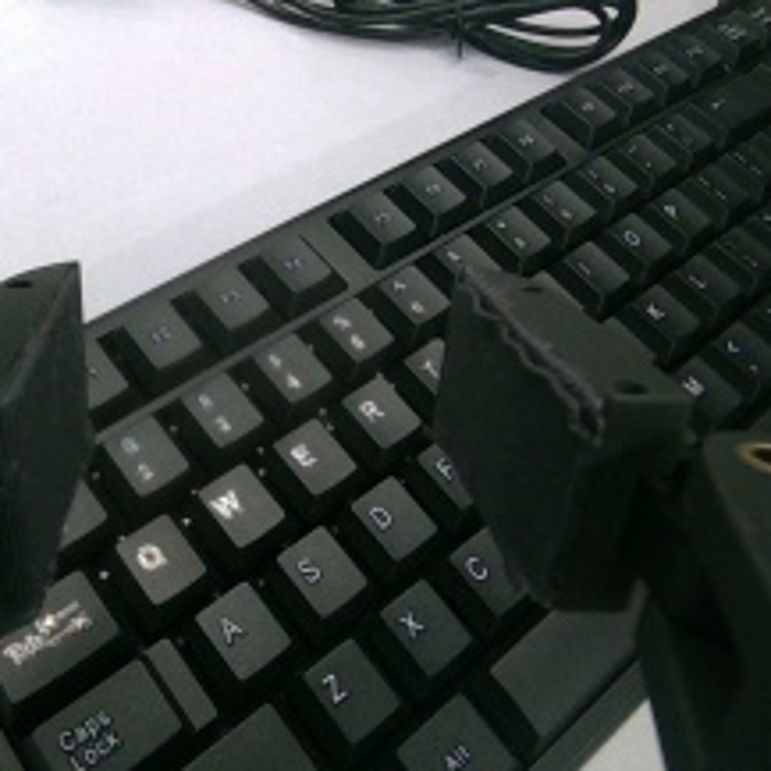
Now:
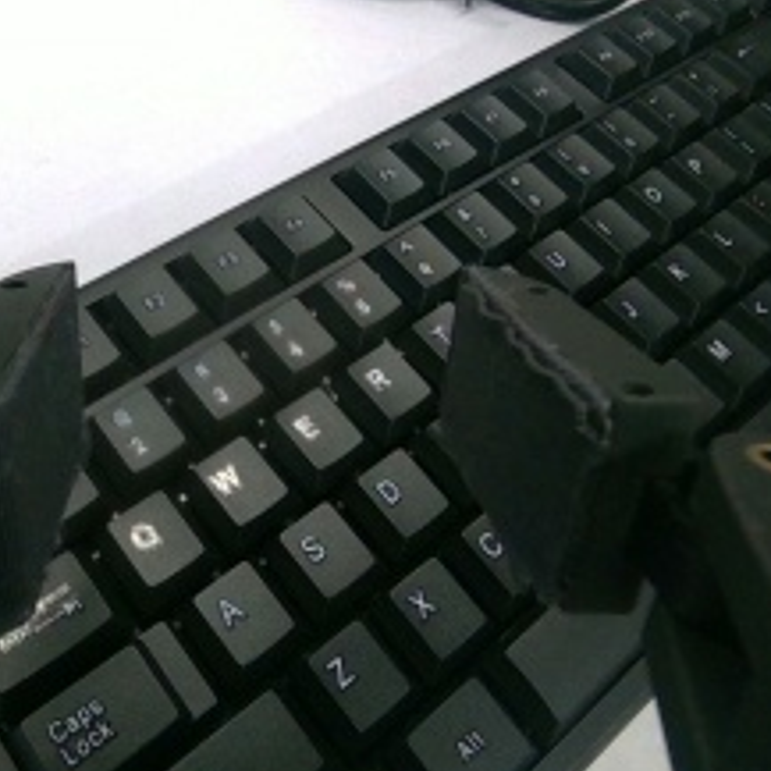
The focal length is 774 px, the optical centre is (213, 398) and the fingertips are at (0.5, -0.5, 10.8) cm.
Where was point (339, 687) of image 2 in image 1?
[333, 702]
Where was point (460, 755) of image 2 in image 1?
[446, 767]
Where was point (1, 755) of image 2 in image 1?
[13, 762]
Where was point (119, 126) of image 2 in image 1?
[127, 167]
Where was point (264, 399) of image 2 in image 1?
[264, 429]
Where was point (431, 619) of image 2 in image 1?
[420, 639]
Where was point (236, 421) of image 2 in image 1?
[237, 449]
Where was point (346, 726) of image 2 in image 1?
[339, 739]
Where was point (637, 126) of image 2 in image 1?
[617, 173]
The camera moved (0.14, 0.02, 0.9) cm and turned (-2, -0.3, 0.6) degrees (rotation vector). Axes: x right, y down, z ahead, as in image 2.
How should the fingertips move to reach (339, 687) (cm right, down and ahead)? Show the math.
In image 1: (333, 702)
Lens distortion: small
Corrected for the turn = (333, 702) rotated by (2, 0.3, -0.6) degrees = (339, 670)
Parallax in y = 670 - 687 = -17 px
Pixels from centre = 670 - 398 = 272 px
Depth = (focal length * move down - pixels from centre * move ahead) / parallax = (774 * 0.02 - 272 * 0.9) / (-17) = (15.48 - 244.8) / (-17) = -229.32 / (-17) = 13.5 cm
Right of the camera = (x - centre x) * depth / focal length = (339 - 213) * 13.5 / 774 = 2.2 cm
Down from the camera = (y - centre y) * depth / focal length = (687 - 398) * 13.5 / 774 = 5.0 cm
Offset = (right, down, depth) - fingertips = (2.2, 5.0, 13.5) - (0.5, -0.5, 10.8) = (1.7, 5.5, 2.7) cm
If I closed now, would that point be between the fingertips? no
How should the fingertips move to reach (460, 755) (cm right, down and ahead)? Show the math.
In image 1: (446, 767)
Lens distortion: small
Corrected for the turn = (446, 767) rotated by (2, 0.3, -0.6) degrees = (450, 732)
Parallax in y = 732 - 755 = -23 px
Pixels from centre = 732 - 398 = 334 px
Depth = (focal length * move down - pixels from centre * move ahead) / parallax = (774 * 0.02 - 334 * 0.9) / (-23) = (15.48 - 300.6) / (-23) = -285.12 / (-23) = 12.4 cm
Right of the camera = (x - centre x) * depth / focal length = (460 - 213) * 12.4 / 774 = 4.0 cm
Down from the camera = (y - centre y) * depth / focal length = (755 - 398) * 12.4 / 774 = 5.7 cm
Offset = (right, down, depth) - fingertips = (4.0, 5.7, 12.4) - (0.5, -0.5, 10.8) = (3.5, 6.2, 1.6) cm
If I closed now, would that point be between the fingertips? no
